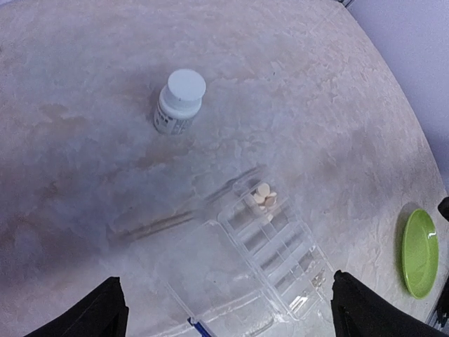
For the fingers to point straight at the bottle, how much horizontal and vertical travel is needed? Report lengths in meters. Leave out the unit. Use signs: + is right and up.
(-0.032, 0.057)

